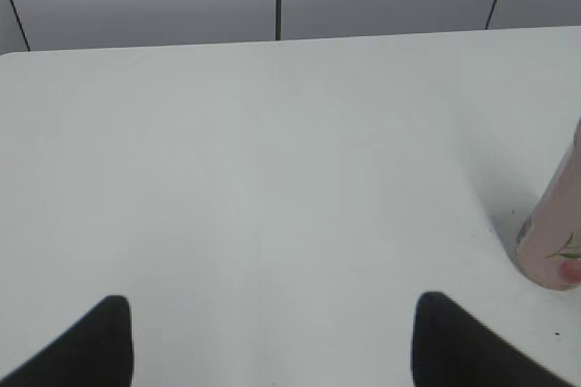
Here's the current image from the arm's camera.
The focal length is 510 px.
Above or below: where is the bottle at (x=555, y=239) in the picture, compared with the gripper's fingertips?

In the picture, the bottle at (x=555, y=239) is above the gripper's fingertips.

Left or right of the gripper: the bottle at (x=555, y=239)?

Hmm, right.

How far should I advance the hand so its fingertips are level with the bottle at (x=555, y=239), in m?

It's 0.241 metres.

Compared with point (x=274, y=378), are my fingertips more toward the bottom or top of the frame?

The fingertips are nearer the top of the frame than point (x=274, y=378).

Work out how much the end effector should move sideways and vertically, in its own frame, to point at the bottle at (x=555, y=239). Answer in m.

Go 0.212 metres to the right and 0.100 metres down.

